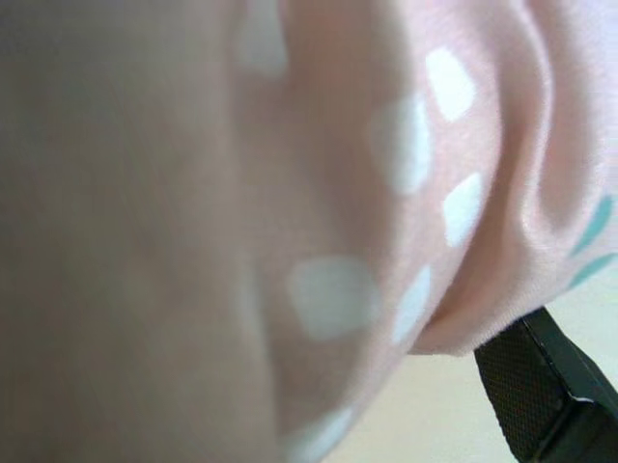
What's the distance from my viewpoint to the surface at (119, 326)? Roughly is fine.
7 centimeters
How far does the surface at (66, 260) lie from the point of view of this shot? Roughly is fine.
7 centimeters
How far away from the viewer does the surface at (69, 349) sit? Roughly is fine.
7 centimeters
